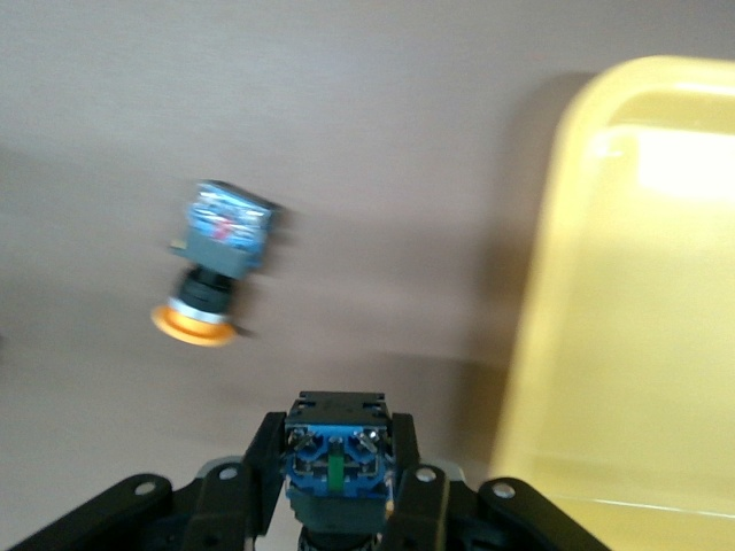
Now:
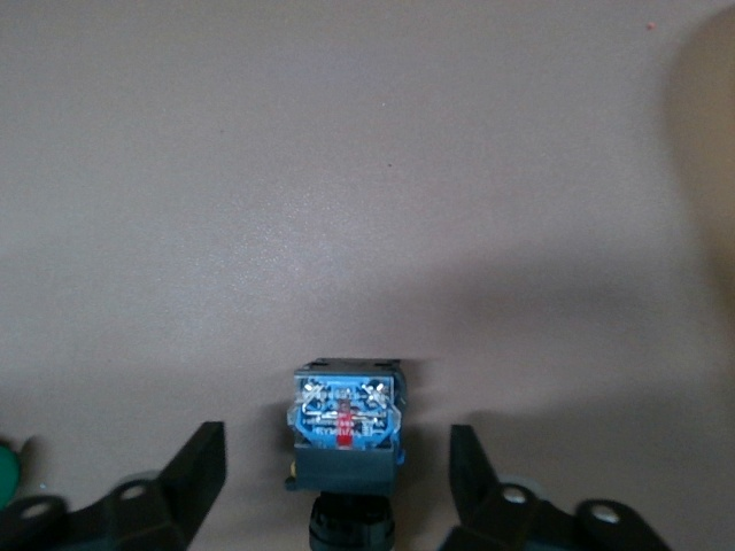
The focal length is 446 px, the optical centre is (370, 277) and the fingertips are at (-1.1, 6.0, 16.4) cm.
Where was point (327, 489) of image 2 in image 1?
[199, 261]
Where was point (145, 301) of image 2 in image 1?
[107, 81]
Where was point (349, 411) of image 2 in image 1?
[231, 220]
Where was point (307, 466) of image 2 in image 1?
[188, 243]
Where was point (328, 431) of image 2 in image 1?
[211, 227]
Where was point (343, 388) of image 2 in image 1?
[233, 204]
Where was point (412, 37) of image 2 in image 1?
out of view
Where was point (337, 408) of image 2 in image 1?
[223, 214]
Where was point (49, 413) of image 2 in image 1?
out of view
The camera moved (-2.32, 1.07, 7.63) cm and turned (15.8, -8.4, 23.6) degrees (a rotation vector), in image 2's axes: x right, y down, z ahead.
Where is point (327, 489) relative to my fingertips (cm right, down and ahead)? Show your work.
Same point in image 1: (199, 261)
Lens distortion: small
Corrected for the turn = (199, 261) rotated by (-15.8, 8.4, -23.6) degrees = (296, 439)
Shift in y = 439 - 489 = -50 px
Pixels from centre = 439 - 277 = 162 px
Depth = (focal length * move down - pixels from centre * move ahead) / shift = (446 * 1.07 - 162 * 7.63) / (-50) = (477.22 - 1236.06) / (-50) = -758.84 / (-50) = 15.2 cm
Right of the camera = (x - centre x) * depth / focal length = (327 - 370) * 15.2 / 446 = -1.5 cm
Down from the camera = (y - centre y) * depth / focal length = (489 - 277) * 15.2 / 446 = 7.2 cm
From the fingertips = (right, down, depth) - fingertips = (-1.5, 7.2, 15.2) - (-1.1, 6.0, 16.4) = (-0.4, 1.2, -1.2) cm
Between the fingers? maybe
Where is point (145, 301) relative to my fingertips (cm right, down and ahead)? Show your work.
Same point in image 1: (107, 81)
Lens distortion: small, but there's too little parallax to triangulate reliably
Estimated depth ≈ 18.6 cm
Right of the camera = (x - centre x) * depth / focal length = (145 - 370) * 18.6 / 446 = -9.4 cm
Down from the camera = (y - centre y) * depth / focal length = (301 - 277) * 18.6 / 446 = 1.0 cm
From the fingertips = (right, down, depth) - fingertips = (-9.4, 1.0, 18.6) - (-1.1, 6.0, 16.4) = (-8.3, -5.0, 2.2) cm
Between the fingers? no
